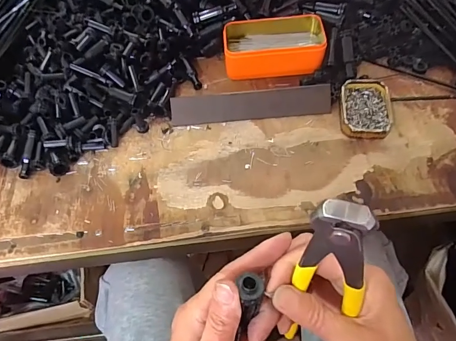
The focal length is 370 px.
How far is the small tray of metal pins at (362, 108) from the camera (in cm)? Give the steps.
Opposite edges: (366, 79), (366, 138)
Actual span: about 7.8 cm
Span in pixels = 138 - 79 = 59 px
Depth = focal length * actual span / span in pixels = 370 * 7.8 / 59 = 48.9 cm
